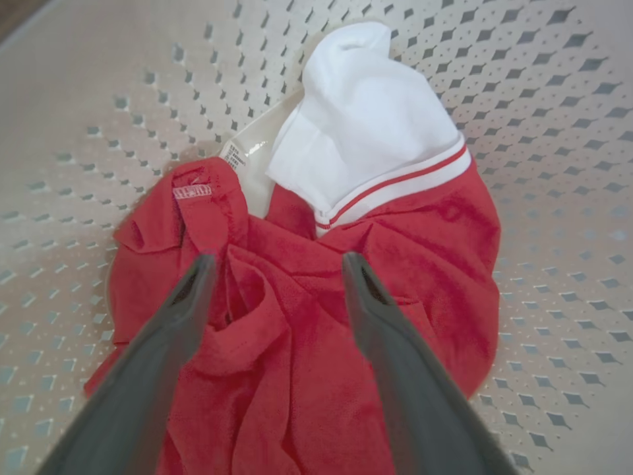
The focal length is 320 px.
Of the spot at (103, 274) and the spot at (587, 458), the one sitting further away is the spot at (103, 274).
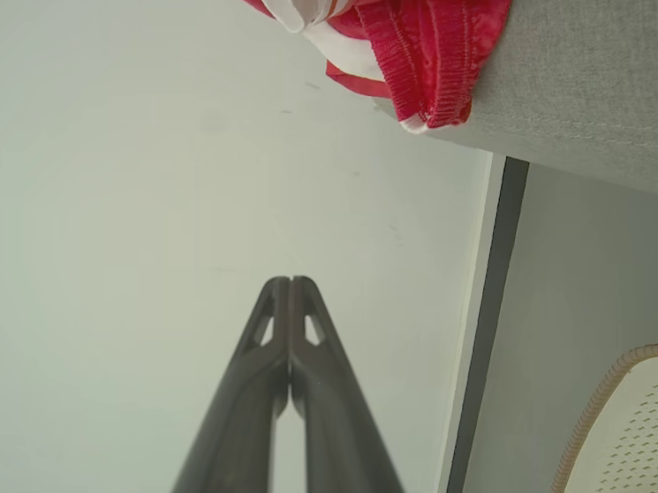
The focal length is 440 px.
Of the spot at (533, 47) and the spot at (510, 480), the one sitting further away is the spot at (510, 480).
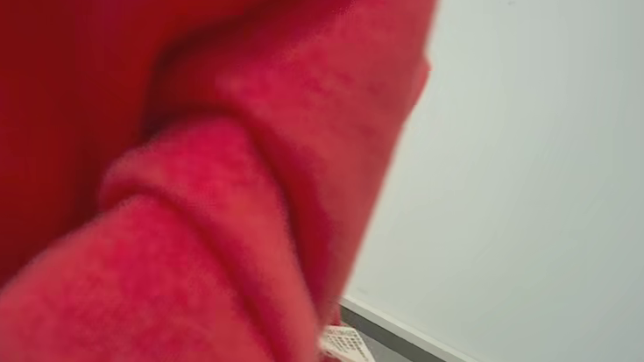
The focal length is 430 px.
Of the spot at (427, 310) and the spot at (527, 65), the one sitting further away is the spot at (427, 310).
